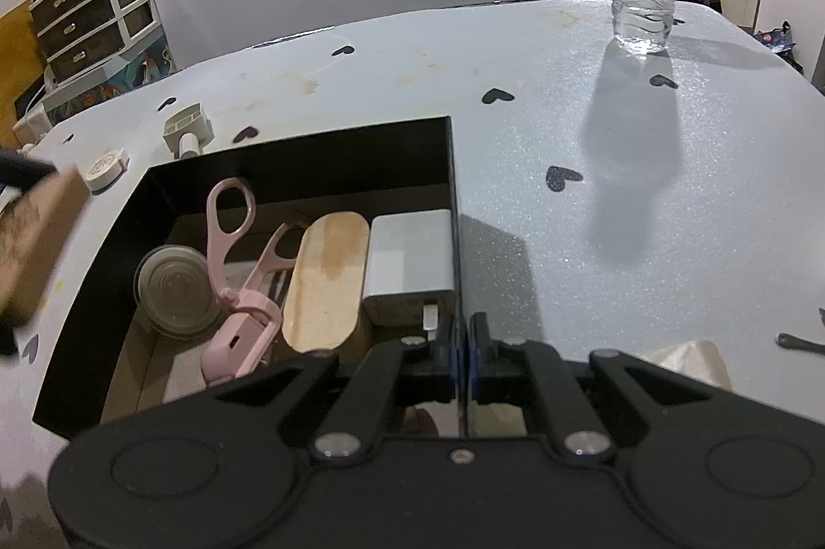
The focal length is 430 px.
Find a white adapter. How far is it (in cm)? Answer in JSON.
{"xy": [407, 289], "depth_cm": 18.5}
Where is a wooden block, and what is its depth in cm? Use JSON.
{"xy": [321, 314], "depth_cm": 18.3}
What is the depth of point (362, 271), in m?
0.198
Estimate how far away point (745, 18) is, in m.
1.462
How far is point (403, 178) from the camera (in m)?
0.217
